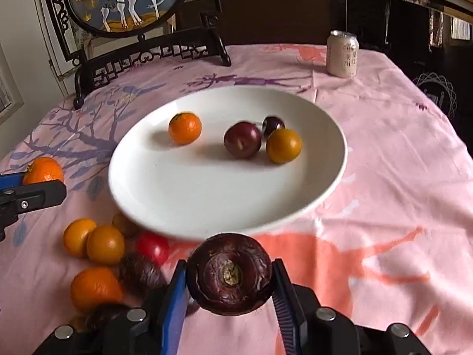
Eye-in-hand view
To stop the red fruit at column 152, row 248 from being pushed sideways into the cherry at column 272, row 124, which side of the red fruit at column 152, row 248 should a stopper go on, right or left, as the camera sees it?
right
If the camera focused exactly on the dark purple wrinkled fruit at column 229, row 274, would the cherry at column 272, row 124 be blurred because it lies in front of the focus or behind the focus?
behind the focus
